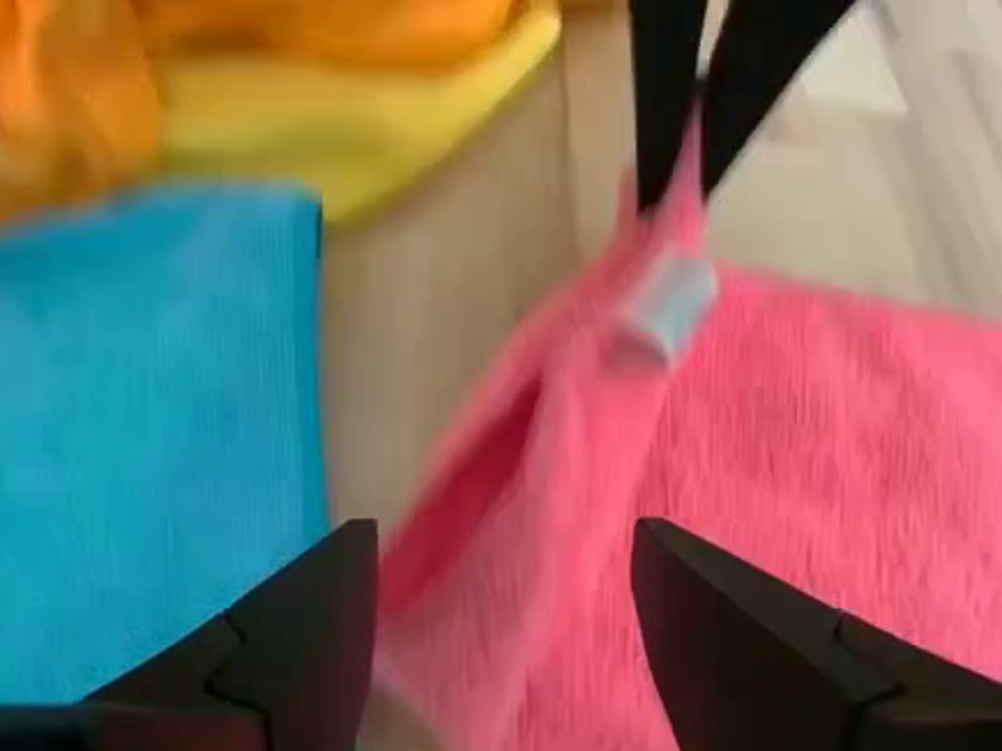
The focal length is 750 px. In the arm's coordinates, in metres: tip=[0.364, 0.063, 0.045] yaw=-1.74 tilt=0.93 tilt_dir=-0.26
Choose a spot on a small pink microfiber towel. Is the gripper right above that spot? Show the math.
Small pink microfiber towel: pixel (929, 459)
Going straight down, the gripper lands at: (473, 637)
Error right in the image ≈ 0.125 m
Error up in the image ≈ 0.054 m
Image right, in the arm's axes = (cos(yaw), sin(yaw)) = (cos(-1.74), sin(-1.74)) = (-0.168, -0.986)
Image up, in the arm's axes = (-sin(yaw), cos(yaw)) = (0.986, -0.168)
Move = error right × image right + error up × image up = 0.125 × (-0.168, -0.986) + 0.054 × (0.986, -0.168) = (0.032, -0.132) m
Goal = tip + move = (0.364, 0.063) + (0.032, -0.132) = (0.396, -0.069) m
Length of the move = √(0.032² + (-0.132)²) = 0.136 m
Lined up (within 0.02 m)? 0.136 ≥ 0.02, so no
